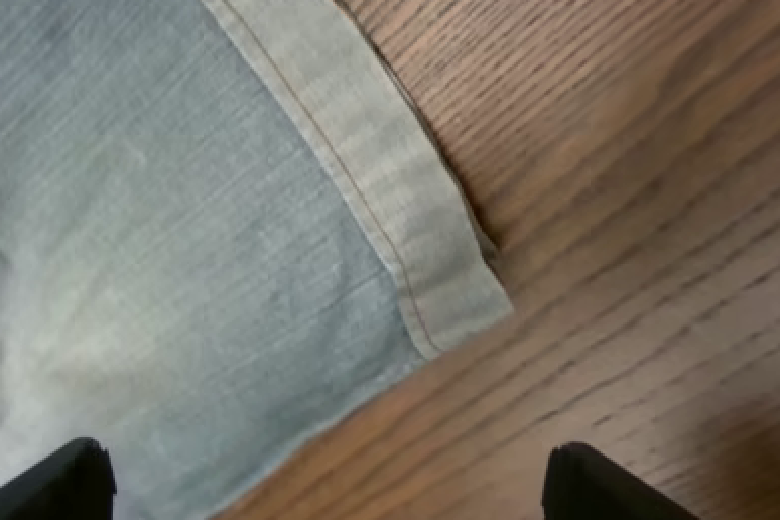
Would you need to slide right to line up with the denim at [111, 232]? no
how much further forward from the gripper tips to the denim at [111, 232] ~15.9 centimeters
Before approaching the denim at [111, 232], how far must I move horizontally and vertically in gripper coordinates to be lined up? 8.4 centimeters left, 3.3 centimeters down
